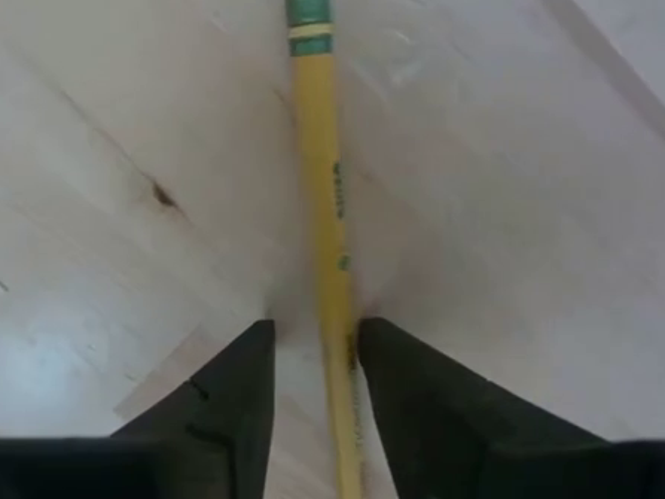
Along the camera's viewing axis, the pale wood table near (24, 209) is 9.1 cm out.
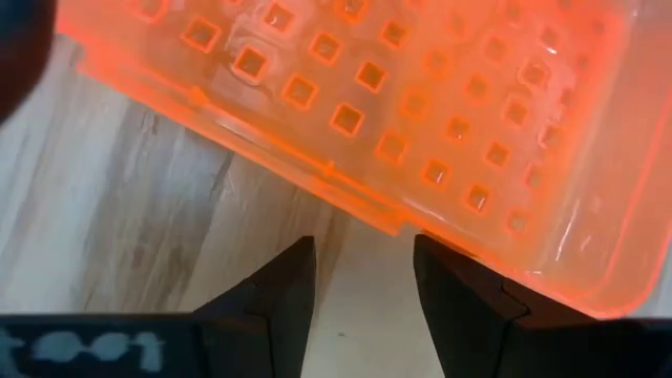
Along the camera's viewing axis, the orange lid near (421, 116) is 12.0 cm out.
